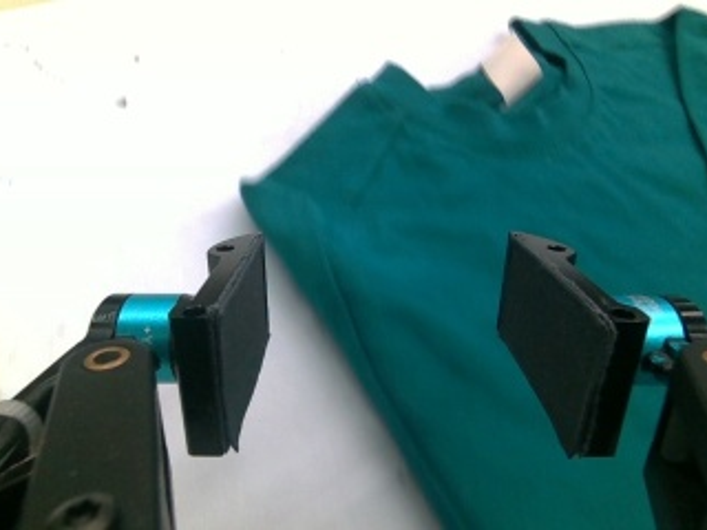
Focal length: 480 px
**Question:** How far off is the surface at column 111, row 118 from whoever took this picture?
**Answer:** Somewhere near 7.9 inches.

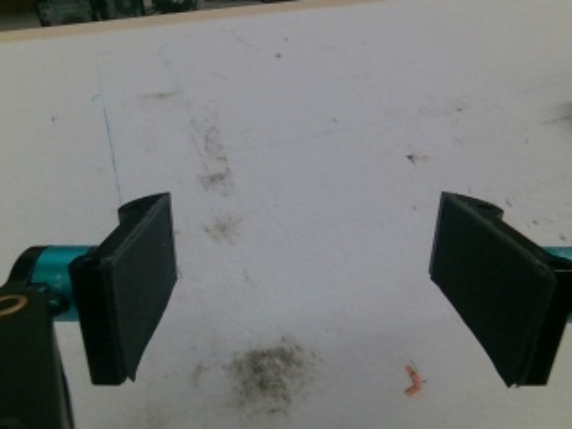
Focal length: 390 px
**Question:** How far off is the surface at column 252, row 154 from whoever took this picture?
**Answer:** Somewhere near 9.2 inches.

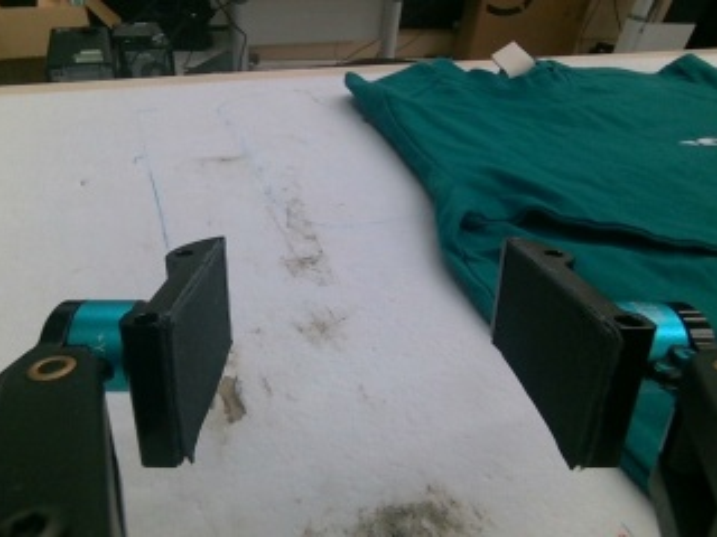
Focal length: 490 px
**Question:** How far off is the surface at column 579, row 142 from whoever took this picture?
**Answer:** Somewhere near 12.5 inches.

